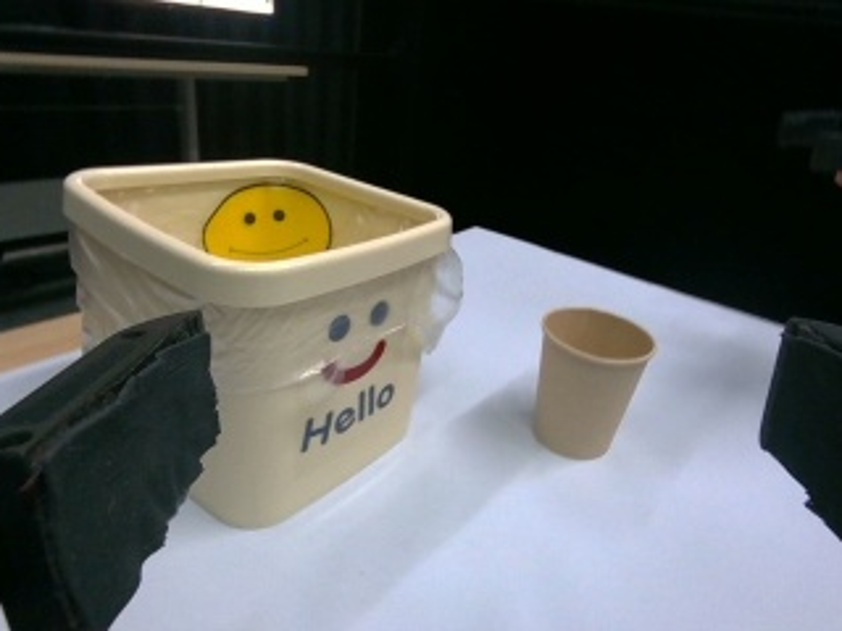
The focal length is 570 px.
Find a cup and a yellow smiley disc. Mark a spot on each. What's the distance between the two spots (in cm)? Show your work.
Cup: pixel (572, 411), depth ≈ 35.7 cm
Yellow smiley disc: pixel (269, 224), depth ≈ 39.8 cm
Offset in the image plane ≈ 23.6 cm
Depth offset = 39.8 − 35.7 = 4.1 cm
Total distance = √(offset in the image plane² + depth offset²) = √(23.6² + 4.1²) = 24.0 cm
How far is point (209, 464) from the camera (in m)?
0.280
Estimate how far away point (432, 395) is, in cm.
42.3
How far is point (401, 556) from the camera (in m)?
0.289
